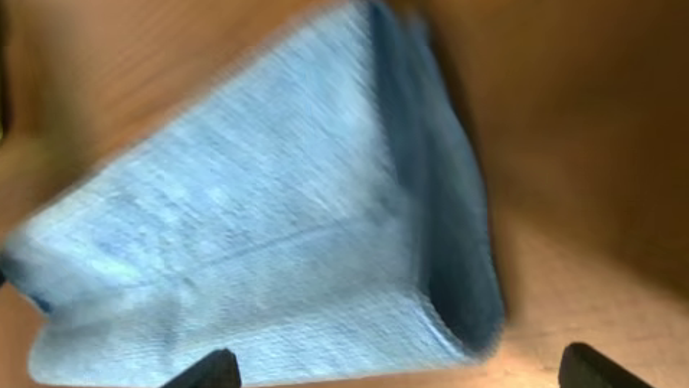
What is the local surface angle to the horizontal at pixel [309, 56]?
Around 16°
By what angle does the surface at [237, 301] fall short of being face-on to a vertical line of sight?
Around 17°
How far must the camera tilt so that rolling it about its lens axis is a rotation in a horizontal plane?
Around 41°
